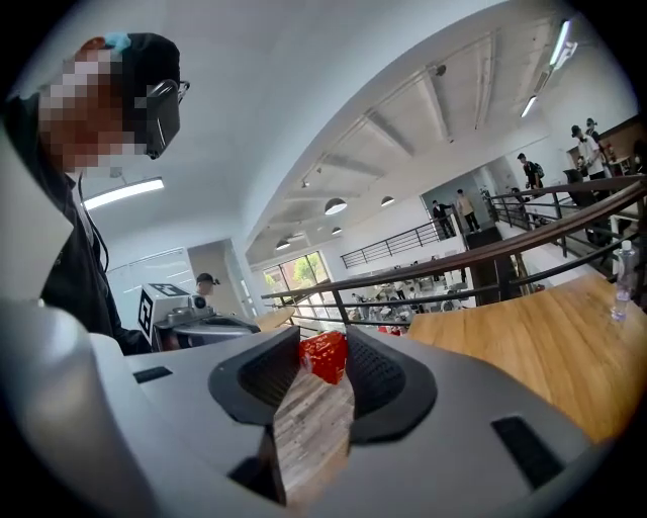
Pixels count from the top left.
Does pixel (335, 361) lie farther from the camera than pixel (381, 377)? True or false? True
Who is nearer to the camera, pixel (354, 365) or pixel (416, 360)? pixel (416, 360)
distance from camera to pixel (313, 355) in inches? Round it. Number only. 4
